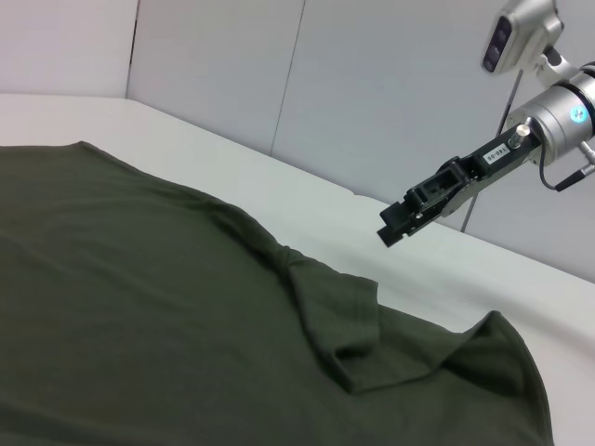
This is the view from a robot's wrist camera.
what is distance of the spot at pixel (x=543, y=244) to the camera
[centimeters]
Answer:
Close to 82.0 cm.
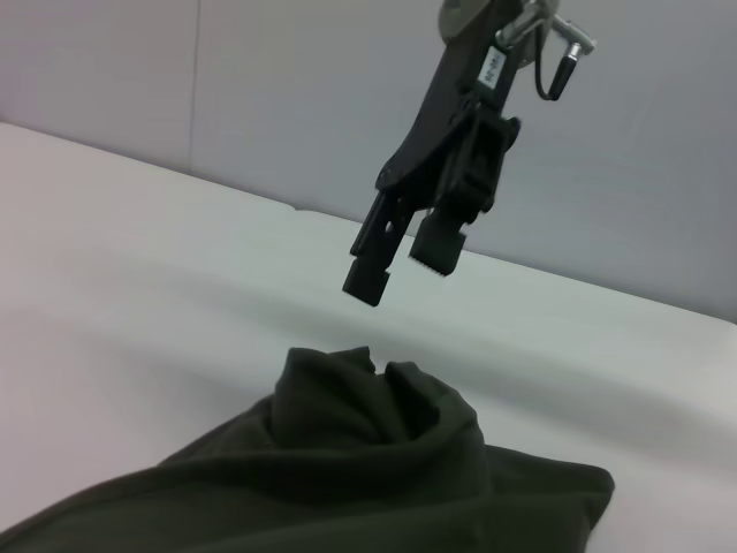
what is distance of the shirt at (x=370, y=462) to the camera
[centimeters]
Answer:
Close to 40.4 cm.
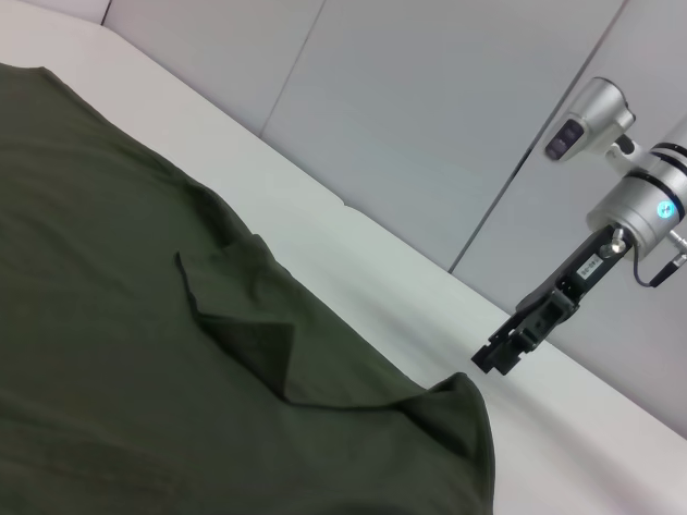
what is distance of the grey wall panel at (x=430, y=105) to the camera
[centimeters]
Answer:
Close to 92.5 cm.
